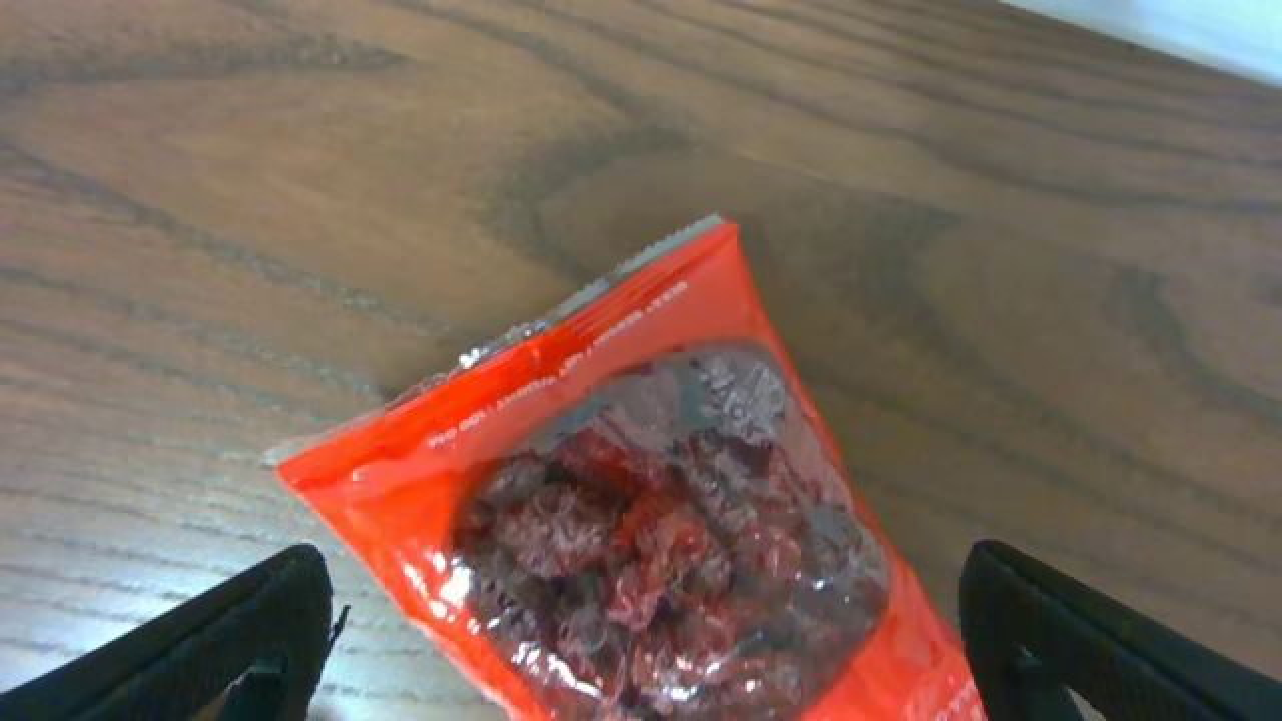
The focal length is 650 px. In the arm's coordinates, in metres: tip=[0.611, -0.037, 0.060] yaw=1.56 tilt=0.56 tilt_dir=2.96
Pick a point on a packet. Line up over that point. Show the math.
Packet: pixel (589, 501)
Going straight down, the gripper lands at: (617, 555)
Gap right in the image ≈ -0.005 m
Gap up in the image ≈ 0.010 m
Image right, in the arm's axes = (cos(yaw), sin(yaw)) = (cos(1.56), sin(1.56)) = (0.011, 1.000)
Image up, in the arm's axes = (-sin(yaw), cos(yaw)) = (-1.000, 0.011)
Move = gap right × image right + gap up × image up = -0.005 × (0.011, 1.000) + 0.010 × (-1.000, 0.011) = (-0.010, -0.005) m
Goal = tip + move = (0.611, -0.037) + (-0.010, -0.005) = (0.601, -0.042) m
Distance to move = √((-0.010)² + (-0.005)²) = 0.011 m
Lined up already (within 0.02 m)? 0.011 < 0.02, so yes
